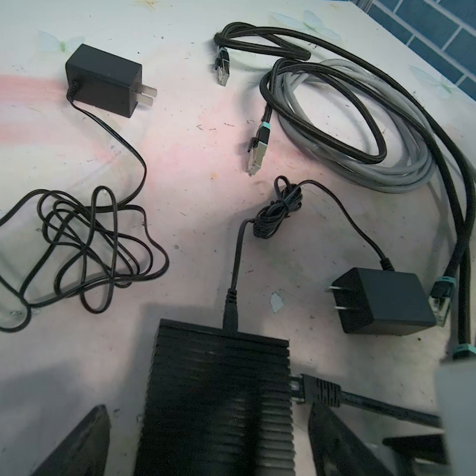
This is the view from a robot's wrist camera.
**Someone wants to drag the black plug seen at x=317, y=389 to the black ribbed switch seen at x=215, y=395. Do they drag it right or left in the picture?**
left

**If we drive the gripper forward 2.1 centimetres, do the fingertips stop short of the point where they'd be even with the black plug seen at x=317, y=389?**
yep

